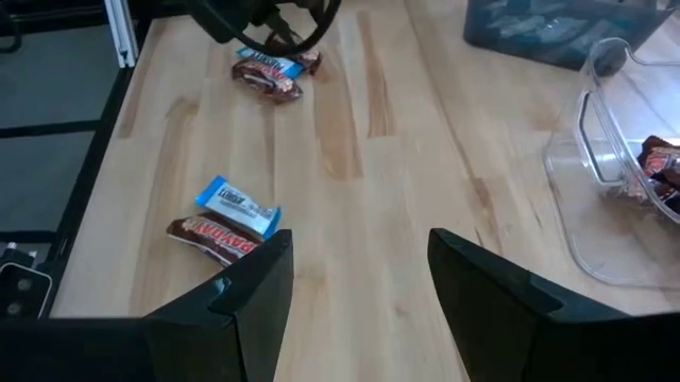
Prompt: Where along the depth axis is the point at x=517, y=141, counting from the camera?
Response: 347 mm.

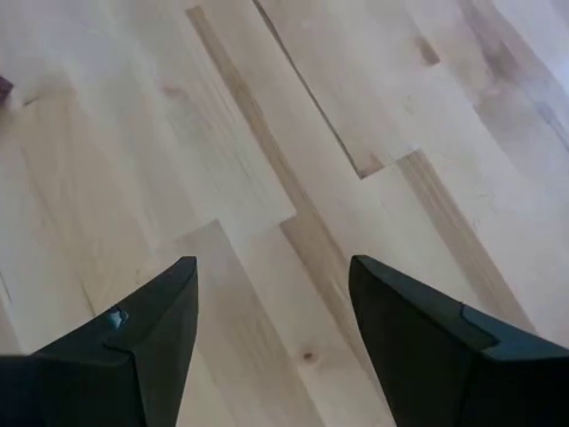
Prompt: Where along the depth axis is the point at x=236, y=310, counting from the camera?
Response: 220 mm.

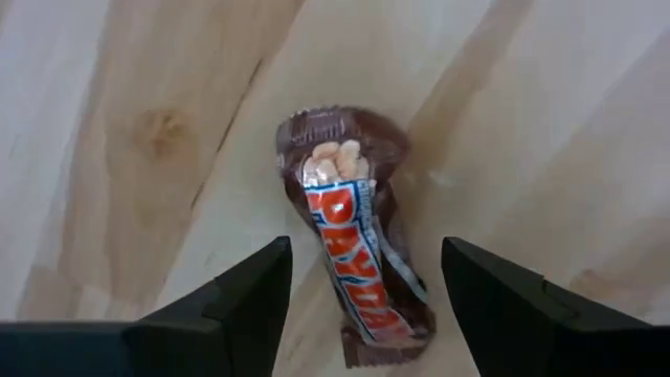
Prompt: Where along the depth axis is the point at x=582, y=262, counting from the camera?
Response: 128 mm.

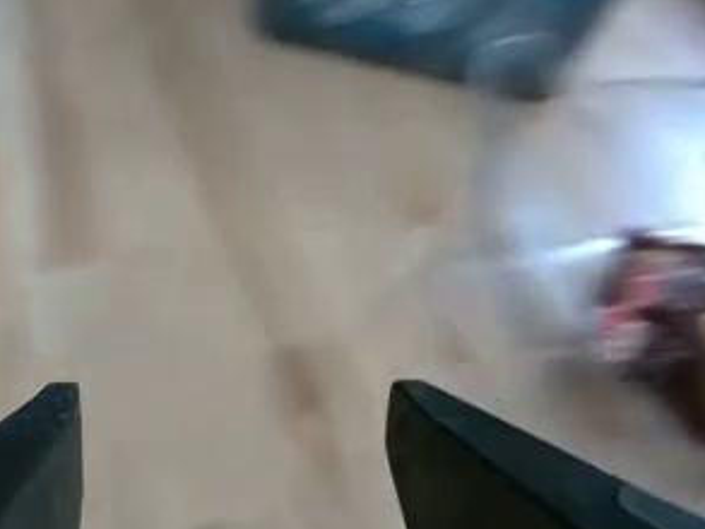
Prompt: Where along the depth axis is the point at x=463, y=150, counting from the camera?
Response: 422 mm.

